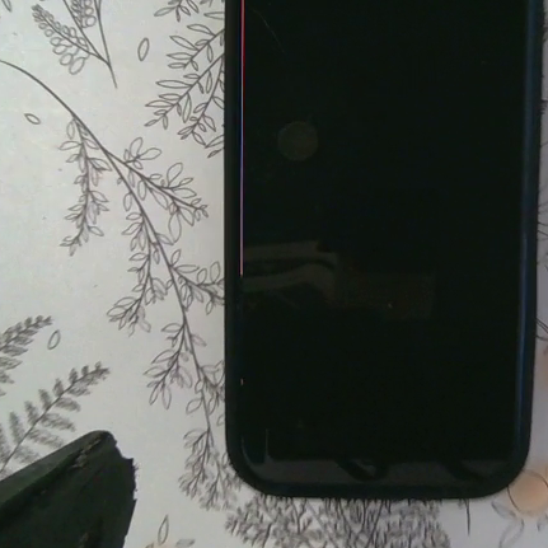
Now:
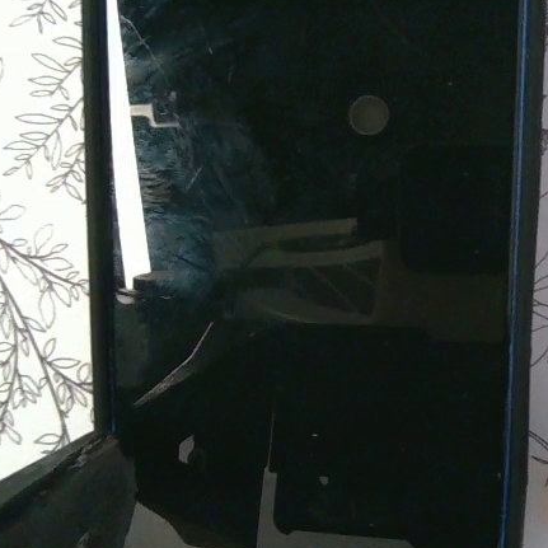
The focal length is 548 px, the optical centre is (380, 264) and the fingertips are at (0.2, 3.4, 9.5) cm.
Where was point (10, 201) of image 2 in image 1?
[149, 145]
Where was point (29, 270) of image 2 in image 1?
[162, 197]
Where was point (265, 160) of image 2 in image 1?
[358, 123]
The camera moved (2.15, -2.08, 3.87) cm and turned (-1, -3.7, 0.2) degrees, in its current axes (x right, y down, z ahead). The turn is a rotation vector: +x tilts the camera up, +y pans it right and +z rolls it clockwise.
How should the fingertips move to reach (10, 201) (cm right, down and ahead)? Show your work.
Same point in image 1: (149, 145)
Lens distortion: small
Corrected for the turn = (149, 145) rotated by (1, 3.7, -0.2) degrees = (188, 139)
Shift in x = 188 − 10 = 178 px
Pixels from centre = 188 − 380 = -192 px
Depth = (focal length × move right − pixels from centre × move ahead) ÷ shift = (548 × 2.15 − (-192) × 3.87) ÷ 178 = (1178.2 − (-743.04)) ÷ 178 = 1921.24 ÷ 178 = 10.8 cm
Right of the camera = (x − centre x) × depth ÷ focal length = (10 − 380) × 10.8 ÷ 548 = -7.3 cm
Down from the camera = (y − centre y) × depth ÷ focal length = (201 − 264) × 10.8 ÷ 548 = -1.2 cm
From the fingertips = (right, down, depth) − fingertips = (-7.3, -1.2, 10.8) − (0.2, 3.4, 9.5) = (-7.5, -4.6, 1.3) cm
Would closing now pinch that exact spot? no
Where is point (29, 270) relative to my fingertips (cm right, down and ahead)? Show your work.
Same point in image 1: (162, 197)
Lens distortion: small
Corrected for the turn = (162, 197) rotated by (1, 3.7, -0.2) degrees = (201, 190)
Shift in x = 201 − 29 = 172 px
Pixels from centre = 201 − 380 = -179 px
Depth = (focal length × move right − pixels from centre × move ahead) ÷ shift = (548 × 2.15 − (-179) × 3.87) ÷ 172 = (1178.2 − (-692.73)) ÷ 172 = 1870.93 ÷ 172 = 10.9 cm
Right of the camera = (x − centre x) × depth ÷ focal length = (29 − 380) × 10.9 ÷ 548 = -7.0 cm
Down from the camera = (y − centre y) × depth ÷ focal length = (270 − 264) × 10.9 ÷ 548 = 0.1 cm
From the fingertips = (right, down, depth) − fingertips = (-7.0, 0.1, 10.9) − (0.2, 3.4, 9.5) = (-7.2, -3.3, 1.4) cm
Would closing now pinch that exact spot? no
